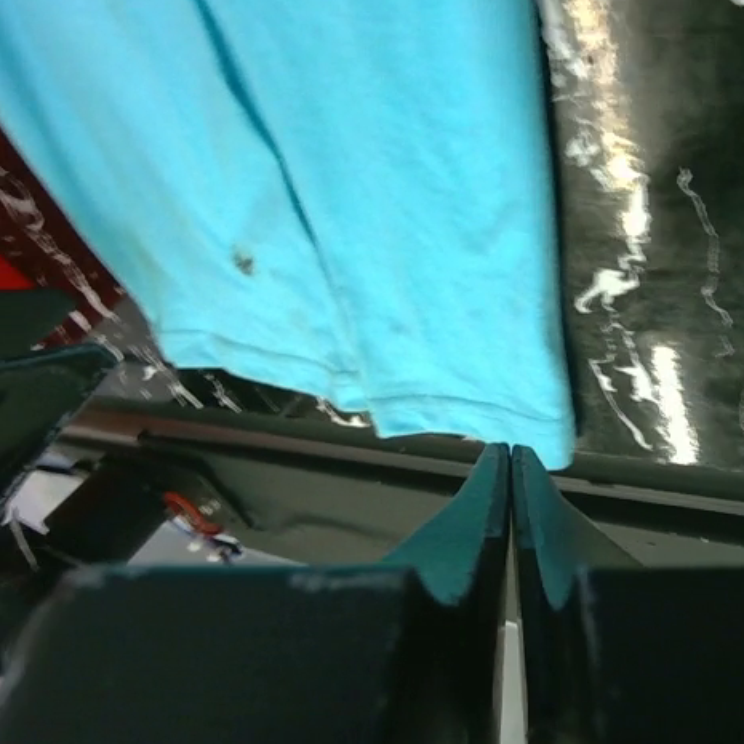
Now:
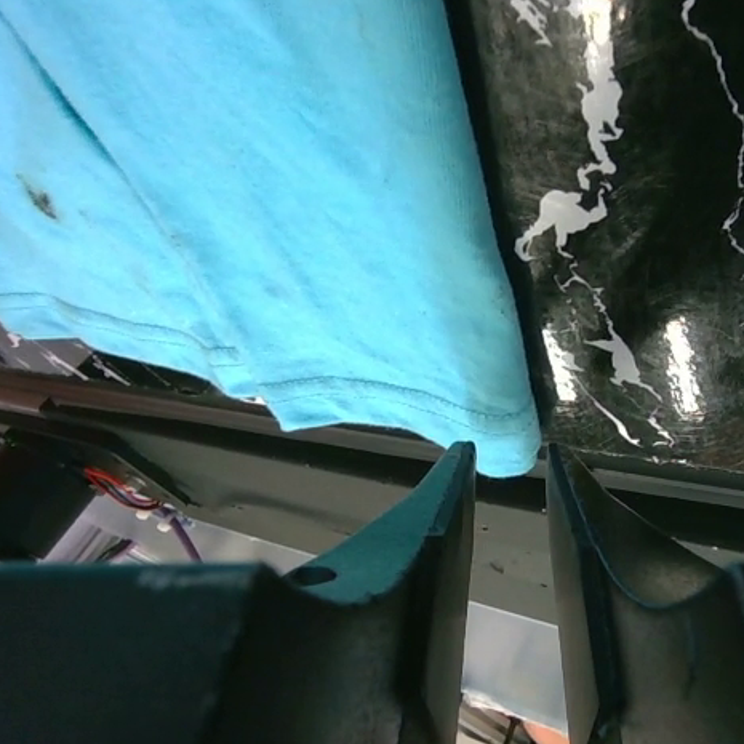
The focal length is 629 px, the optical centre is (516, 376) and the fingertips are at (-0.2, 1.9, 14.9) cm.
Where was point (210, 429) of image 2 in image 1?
[287, 455]
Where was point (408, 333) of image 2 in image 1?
[489, 360]
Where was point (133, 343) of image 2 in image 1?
[270, 369]
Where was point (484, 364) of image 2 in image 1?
[541, 383]
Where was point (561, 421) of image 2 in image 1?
[592, 430]
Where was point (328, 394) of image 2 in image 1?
[420, 408]
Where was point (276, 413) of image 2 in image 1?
[376, 423]
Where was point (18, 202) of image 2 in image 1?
[222, 263]
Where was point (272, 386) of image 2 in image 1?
[379, 401]
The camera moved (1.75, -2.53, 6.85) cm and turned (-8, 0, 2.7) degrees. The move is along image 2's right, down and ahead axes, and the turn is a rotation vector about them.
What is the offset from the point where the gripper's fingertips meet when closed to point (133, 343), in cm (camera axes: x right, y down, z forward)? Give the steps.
Same point in image 1: (270, 369)
Lens distortion: small
Corrected for the turn = (270, 369) rotated by (8, 0, -2.7) degrees = (265, 292)
Shift in x = 265 - 133 = 132 px
Pixels from centre = 265 - 516 = -251 px
Depth = (focal length * move right - pixels from centre * move ahead) / shift = (629 * 1.75 - (-251) * 6.85) / 132 = (1100.75 - (-1719.35)) / 132 = 2820.1 / 132 = 21.4 cm
Right of the camera ≈ -13.2 cm
Down from the camera ≈ -1.1 cm
From the fingertips = (right, down, depth) - fingertips = (-13.2, -1.1, 21.4) - (-0.2, 1.9, 14.9) = (-13.0, -3.0, 6.5) cm
Would the fingertips close on that exact spot? no
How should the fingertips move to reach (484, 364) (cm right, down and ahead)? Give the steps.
Same point in image 1: (541, 383)
Lens distortion: small
Corrected for the turn = (541, 383) rotated by (8, 0, -2.7) degrees = (539, 294)
Shift in y = 294 - 364 = -70 px
Pixels from centre = 294 - 376 = -82 px
Depth = (focal length * move down - pixels from centre * move ahead) / shift = (629 * (-2.53) - (-82) * 6.85) / (-70) = (-1591.37 - (-561.7)) / (-70) = -1029.67 / (-70) = 14.7 cm
Right of the camera = (x - centre x) * depth / focal length = (484 - 516) * 14.7 / 629 = -0.7 cm
Down from the camera = (y - centre y) * depth / focal length = (364 - 376) * 14.7 / 629 = -0.3 cm
From the fingertips = (right, down, depth) - fingertips = (-0.7, -0.3, 14.7) - (-0.2, 1.9, 14.9) = (-0.5, -2.2, -0.2) cm
Would the fingertips close on that exact spot? no
